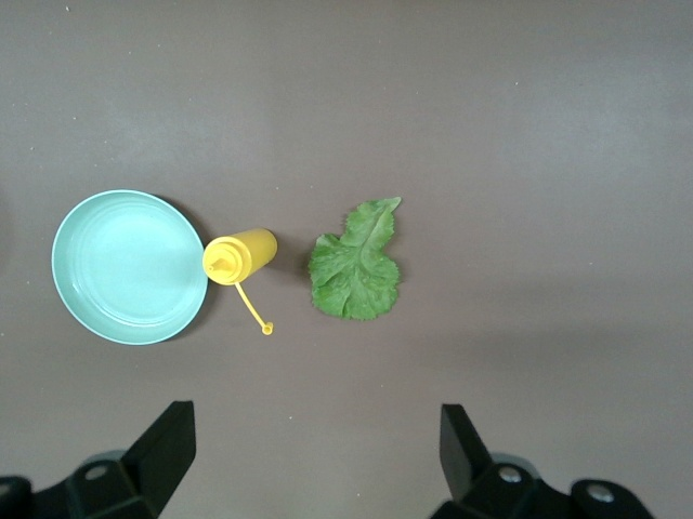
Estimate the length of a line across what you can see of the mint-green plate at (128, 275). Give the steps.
Real size: about 19.7 cm
Opposite edges: (129, 190), (129, 344)
Size in the image = 344 - 190 = 154 px
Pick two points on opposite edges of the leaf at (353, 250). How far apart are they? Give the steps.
Real size: about 14.0 cm
Opposite edges: (352, 318), (355, 210)
Size in the image = sqrt((355 - 352)^2 + (318 - 210)^2) = 108 px
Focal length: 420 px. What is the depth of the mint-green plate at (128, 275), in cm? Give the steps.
Distance = focal length * real size / size in the image = 420 * 19.7 / 154 = 53.7 cm
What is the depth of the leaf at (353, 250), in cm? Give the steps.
Distance = focal length * real size / size in the image = 420 * 14.0 / 108 = 54.4 cm
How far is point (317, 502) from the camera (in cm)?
60.2
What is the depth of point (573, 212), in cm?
52.2
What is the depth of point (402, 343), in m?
0.557
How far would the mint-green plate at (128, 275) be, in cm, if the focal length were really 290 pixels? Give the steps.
Distance = focal length * real size / size in the image = 290 * 19.7 / 154 = 37.1 cm
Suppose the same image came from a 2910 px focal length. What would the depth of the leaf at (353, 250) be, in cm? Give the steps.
Distance = focal length * real size / size in the image = 2910 * 14.0 / 108 = 377.2 cm
